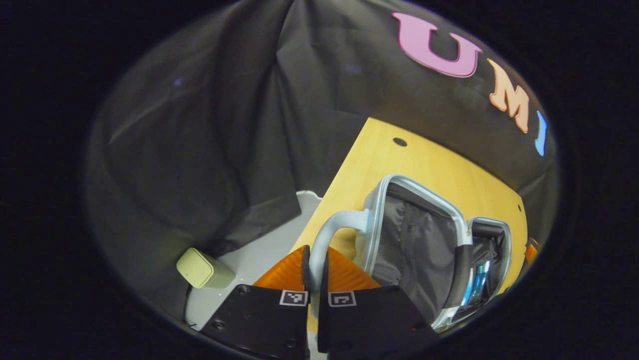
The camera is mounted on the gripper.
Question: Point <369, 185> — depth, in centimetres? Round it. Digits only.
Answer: 34

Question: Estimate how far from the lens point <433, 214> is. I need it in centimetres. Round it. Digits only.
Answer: 24

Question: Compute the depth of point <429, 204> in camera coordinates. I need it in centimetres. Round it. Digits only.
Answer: 23

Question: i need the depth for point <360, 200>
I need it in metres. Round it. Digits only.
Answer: 0.31

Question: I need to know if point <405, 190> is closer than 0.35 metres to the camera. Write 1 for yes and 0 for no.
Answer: 1

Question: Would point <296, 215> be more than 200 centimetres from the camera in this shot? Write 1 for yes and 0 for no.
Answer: 0

